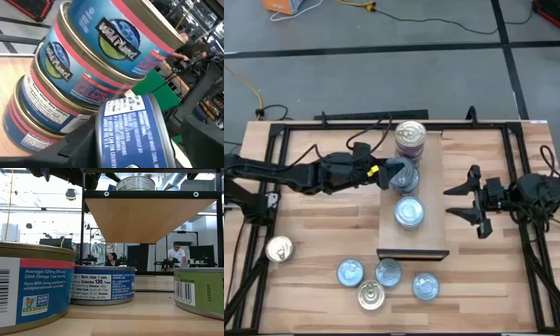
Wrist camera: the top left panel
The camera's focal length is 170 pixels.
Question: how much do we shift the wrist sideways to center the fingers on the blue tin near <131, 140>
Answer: Compared with the fingertips, the blue tin near <131, 140> sits off to the side by 0.7 centimeters left.

